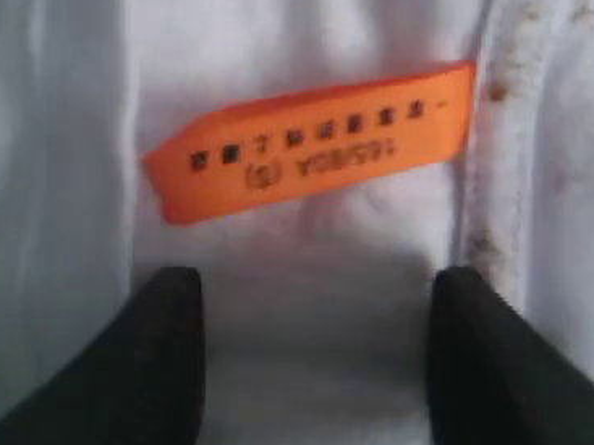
**Question:** which way would the collar seen at (518, 41) have to go, left or right, to be in the middle of the frame horizontally?
A) right
B) left
**Answer:** B) left

**Question:** Direction check: does moving the tag seen at (308, 141) to the collar seen at (518, 41) mean going left or right in the image?
A) right
B) left
**Answer:** A) right

**Question:** To get the tag seen at (308, 141) onto the collar seen at (518, 41), is the required image direction down or up?
A) up
B) down
**Answer:** A) up

